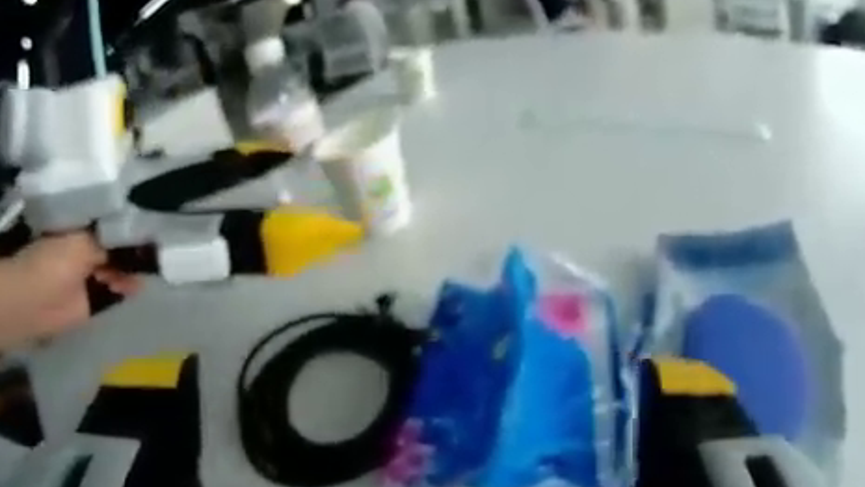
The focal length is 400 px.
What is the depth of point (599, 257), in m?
0.242
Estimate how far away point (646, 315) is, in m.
0.185
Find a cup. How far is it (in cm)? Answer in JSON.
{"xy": [359, 157], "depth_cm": 28.7}
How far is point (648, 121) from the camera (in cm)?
38.8
